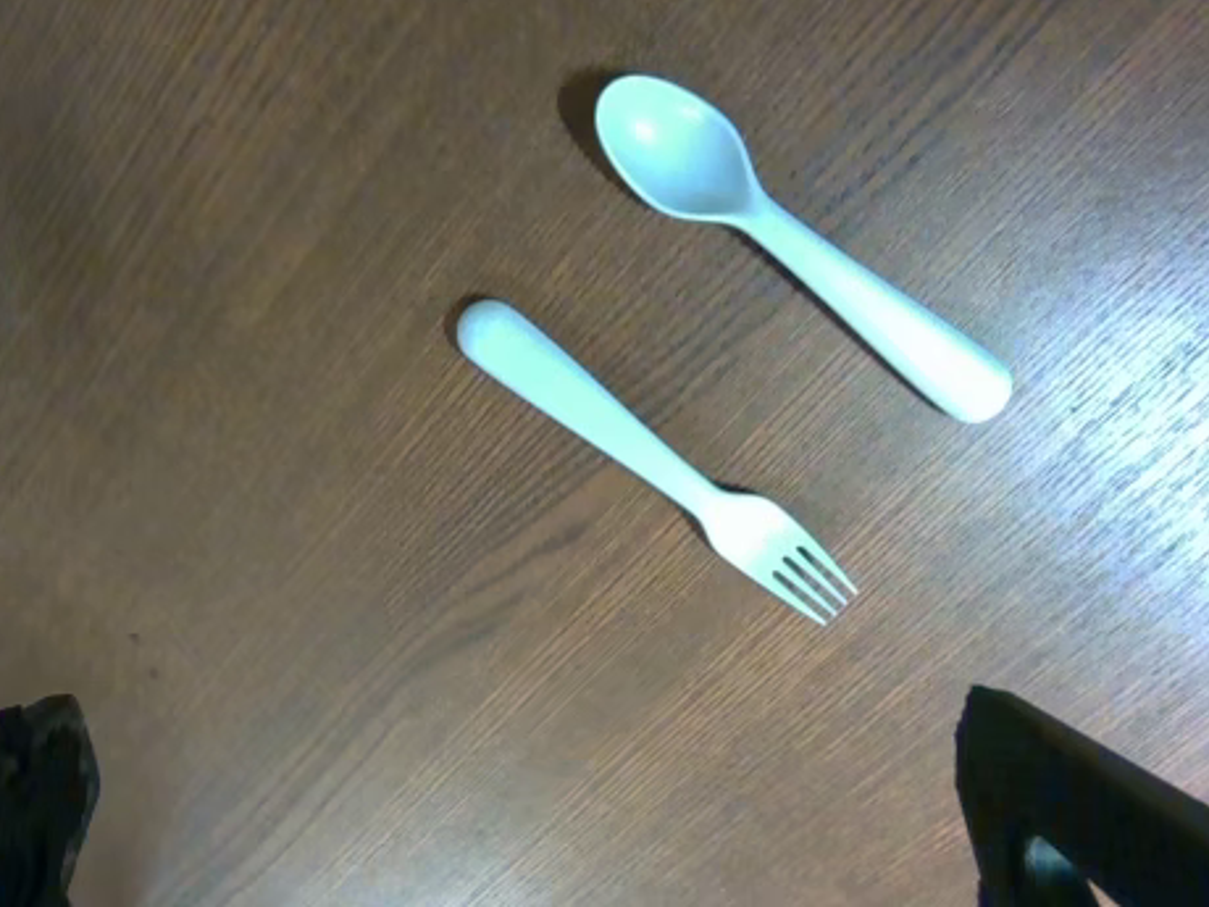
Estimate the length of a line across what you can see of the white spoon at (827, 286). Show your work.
Real size ~ 15.7 cm
Opposite edges: (608, 91), (979, 421)
Apparent size = sqrt((979 - 608)**2 + (421 - 91)**2) = 497 px
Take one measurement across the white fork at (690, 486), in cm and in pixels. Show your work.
Real size ~ 16.7 cm
Opposite edges: (460, 316), (844, 601)
Apparent size = sqrt((844 - 460)**2 + (601 - 316)**2) = 478 px
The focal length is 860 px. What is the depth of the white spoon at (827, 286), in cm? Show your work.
Distance from the camera = focal length * real size / apparent size = 860 * 15.7 / 497 = 27.2 cm
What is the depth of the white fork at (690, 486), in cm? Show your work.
Distance from the camera = focal length * real size / apparent size = 860 * 16.7 / 478 = 30.0 cm
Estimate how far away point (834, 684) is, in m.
0.310
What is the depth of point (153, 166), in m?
0.284
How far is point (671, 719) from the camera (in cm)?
32.0
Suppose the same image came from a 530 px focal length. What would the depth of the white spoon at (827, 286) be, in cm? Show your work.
Distance from the camera = focal length * real size / apparent size = 530 * 15.7 / 497 = 16.7 cm
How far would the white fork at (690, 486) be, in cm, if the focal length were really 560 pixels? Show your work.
Distance from the camera = focal length * real size / apparent size = 560 * 16.7 / 478 = 19.6 cm
